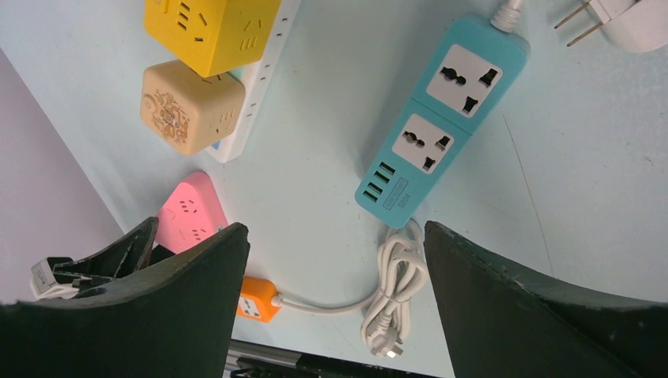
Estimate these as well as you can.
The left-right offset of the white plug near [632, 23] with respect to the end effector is 14.8 centimeters to the right.
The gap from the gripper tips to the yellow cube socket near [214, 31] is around 14.6 centimeters.
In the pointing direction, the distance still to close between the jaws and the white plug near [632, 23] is 9.0 centimeters.
